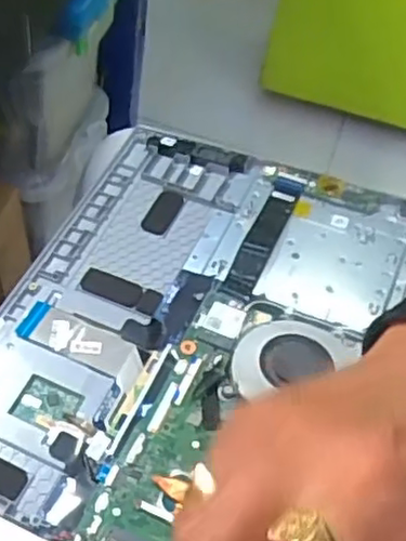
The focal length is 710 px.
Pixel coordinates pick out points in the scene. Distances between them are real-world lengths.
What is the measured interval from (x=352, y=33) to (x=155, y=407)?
110.0 centimetres

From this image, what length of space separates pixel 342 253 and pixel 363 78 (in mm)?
1006

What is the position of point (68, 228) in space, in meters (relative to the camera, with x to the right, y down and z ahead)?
(-0.092, -0.028, 0.484)

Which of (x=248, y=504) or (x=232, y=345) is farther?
(x=232, y=345)

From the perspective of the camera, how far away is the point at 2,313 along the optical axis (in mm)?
434

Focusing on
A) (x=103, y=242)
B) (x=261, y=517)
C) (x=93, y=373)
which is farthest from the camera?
(x=103, y=242)

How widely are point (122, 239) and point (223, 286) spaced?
79mm

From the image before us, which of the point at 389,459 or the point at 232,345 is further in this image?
the point at 232,345

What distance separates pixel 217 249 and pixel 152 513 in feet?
0.619

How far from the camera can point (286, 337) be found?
0.435 metres

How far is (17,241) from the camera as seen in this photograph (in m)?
0.876

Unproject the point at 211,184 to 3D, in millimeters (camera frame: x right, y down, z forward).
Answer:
(5, -61, 523)

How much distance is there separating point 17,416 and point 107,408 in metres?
0.051

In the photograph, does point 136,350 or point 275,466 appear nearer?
point 275,466

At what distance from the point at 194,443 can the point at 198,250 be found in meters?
0.144

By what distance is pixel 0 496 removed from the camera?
35.8cm

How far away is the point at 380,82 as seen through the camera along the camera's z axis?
4.648ft

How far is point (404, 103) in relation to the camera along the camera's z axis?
1448mm

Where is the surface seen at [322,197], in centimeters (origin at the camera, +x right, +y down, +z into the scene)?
(8.1, -5.0, 51.7)

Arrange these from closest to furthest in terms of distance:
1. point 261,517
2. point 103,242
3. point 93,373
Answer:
point 261,517, point 93,373, point 103,242

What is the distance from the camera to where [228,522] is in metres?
0.221

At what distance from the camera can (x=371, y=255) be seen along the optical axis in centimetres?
49.0

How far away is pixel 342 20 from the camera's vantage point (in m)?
1.314
